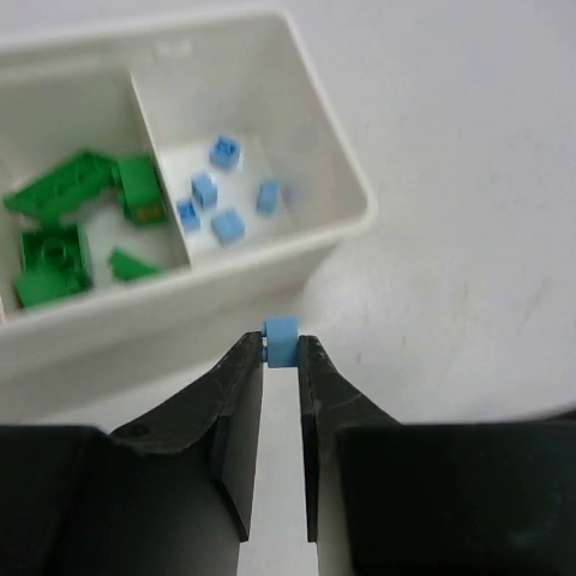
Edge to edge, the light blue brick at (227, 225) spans 0.7 inches.
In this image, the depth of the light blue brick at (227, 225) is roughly 11.7 inches.
